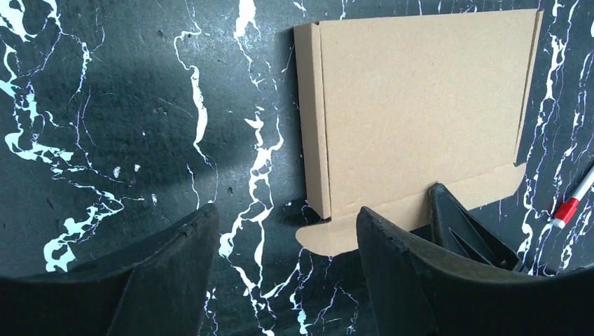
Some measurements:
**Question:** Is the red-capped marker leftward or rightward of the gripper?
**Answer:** right

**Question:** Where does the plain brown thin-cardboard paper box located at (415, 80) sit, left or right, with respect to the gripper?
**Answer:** right

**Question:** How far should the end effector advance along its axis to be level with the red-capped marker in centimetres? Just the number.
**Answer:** 11.7

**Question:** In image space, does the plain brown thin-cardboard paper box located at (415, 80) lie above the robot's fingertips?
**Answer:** yes

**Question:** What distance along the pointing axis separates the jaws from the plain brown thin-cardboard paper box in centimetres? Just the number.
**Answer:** 10.4

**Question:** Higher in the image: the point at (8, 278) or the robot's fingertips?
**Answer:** the robot's fingertips

